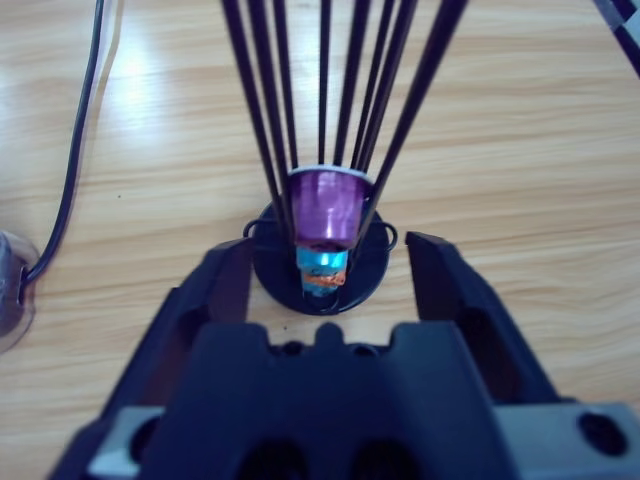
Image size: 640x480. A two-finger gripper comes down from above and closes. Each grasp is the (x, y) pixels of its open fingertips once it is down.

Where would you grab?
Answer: [[297, 125], [343, 128]]

